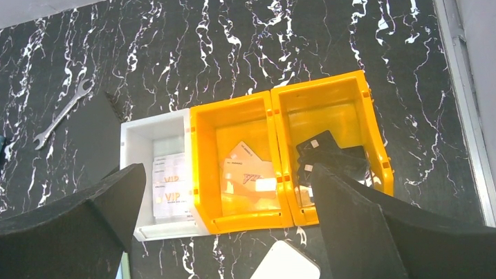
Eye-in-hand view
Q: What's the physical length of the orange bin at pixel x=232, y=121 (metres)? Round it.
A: 0.18 m
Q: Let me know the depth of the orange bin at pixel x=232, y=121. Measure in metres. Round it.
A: 0.47 m
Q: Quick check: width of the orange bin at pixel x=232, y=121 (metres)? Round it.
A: 0.12 m
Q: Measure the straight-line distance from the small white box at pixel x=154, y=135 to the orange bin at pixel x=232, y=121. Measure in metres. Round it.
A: 0.14 m
